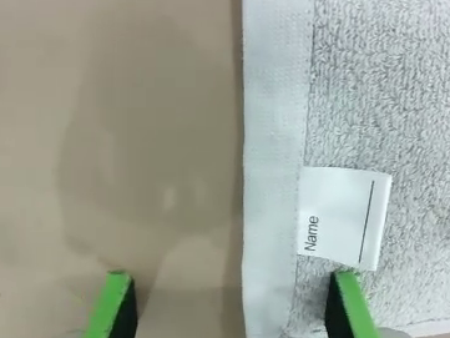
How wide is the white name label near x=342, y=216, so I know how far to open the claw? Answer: Something like 2.7 centimeters.
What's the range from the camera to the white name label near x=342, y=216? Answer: It's 13.6 centimeters away.
